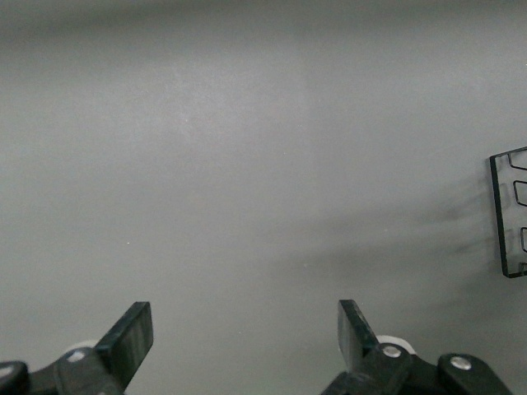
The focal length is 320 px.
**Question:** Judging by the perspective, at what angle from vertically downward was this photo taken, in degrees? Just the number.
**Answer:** 9

